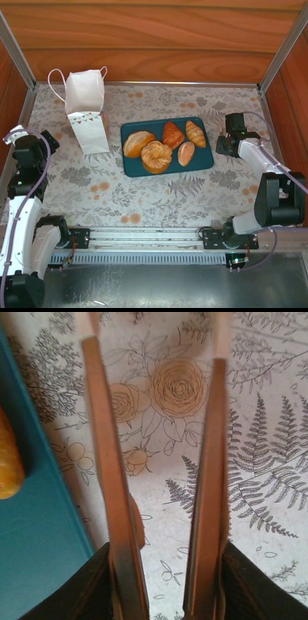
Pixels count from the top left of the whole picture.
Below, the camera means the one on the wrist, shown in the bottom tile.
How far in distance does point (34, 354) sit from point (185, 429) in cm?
11.0

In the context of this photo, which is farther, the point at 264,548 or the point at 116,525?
the point at 264,548

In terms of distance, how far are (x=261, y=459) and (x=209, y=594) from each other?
0.377 feet

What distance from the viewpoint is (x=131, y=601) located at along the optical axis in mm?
78

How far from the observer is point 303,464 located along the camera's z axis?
0.551 ft

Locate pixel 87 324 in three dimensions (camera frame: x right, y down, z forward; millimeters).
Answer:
(-44, -93, 166)

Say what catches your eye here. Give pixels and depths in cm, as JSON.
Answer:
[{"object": "tray", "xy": [13, 531], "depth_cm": 15.9}]

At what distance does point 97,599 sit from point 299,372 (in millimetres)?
183

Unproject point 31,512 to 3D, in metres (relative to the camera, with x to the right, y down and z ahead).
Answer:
(-0.078, 0.030, 0.160)

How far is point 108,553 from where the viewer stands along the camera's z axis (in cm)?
8.0

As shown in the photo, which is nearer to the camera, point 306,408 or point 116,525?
point 116,525

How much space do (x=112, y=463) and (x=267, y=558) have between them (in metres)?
0.14

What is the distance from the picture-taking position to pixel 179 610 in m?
0.17

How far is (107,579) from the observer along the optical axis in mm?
76

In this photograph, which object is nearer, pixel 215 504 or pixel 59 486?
pixel 215 504

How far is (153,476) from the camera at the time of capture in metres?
0.17

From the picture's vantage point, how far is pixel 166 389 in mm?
166

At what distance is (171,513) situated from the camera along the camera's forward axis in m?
0.17
